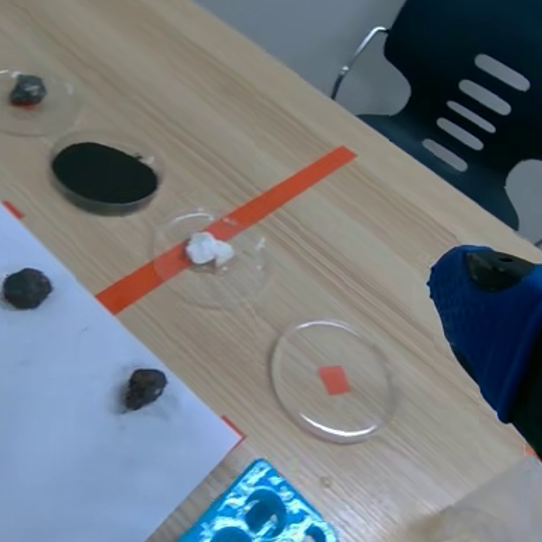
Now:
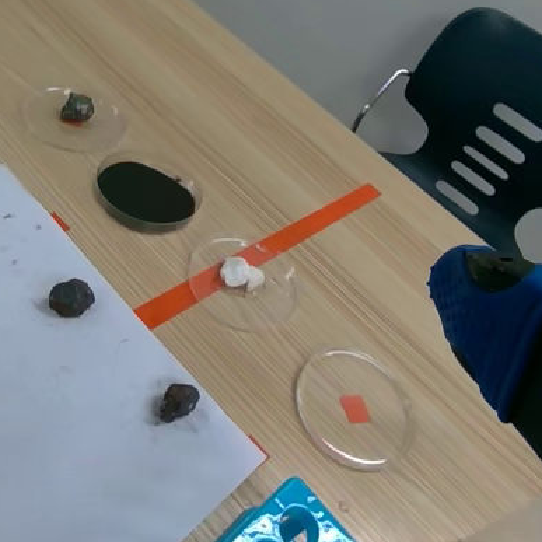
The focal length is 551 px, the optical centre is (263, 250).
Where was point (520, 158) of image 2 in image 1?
[506, 110]
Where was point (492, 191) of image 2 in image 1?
[480, 145]
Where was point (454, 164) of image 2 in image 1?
[439, 121]
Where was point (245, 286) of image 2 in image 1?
[213, 262]
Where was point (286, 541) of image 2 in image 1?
[256, 525]
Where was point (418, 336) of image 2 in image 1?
[399, 300]
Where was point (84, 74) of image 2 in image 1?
[35, 55]
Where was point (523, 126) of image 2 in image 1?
[507, 76]
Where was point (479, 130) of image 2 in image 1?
[462, 84]
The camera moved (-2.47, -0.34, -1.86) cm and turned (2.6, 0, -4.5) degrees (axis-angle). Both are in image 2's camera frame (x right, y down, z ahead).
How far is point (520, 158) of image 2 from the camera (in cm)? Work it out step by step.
Same point in image 1: (506, 110)
Lens distortion: small
Corrected for the turn = (506, 110) rotated by (-2.6, 0, 4.5) degrees = (513, 156)
Disparity in x = 513 − 520 = -7 px, too small to triangulate
Depth by eye ≈ 110.2 cm
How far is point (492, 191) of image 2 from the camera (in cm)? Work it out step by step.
Same point in image 1: (480, 145)
Lens distortion: small
Corrected for the turn = (480, 145) rotated by (-2.6, 0, 4.5) degrees = (485, 188)
Disparity in x = 485 − 492 = -7 px, too small to triangulate
Depth by eye ≈ 117.6 cm
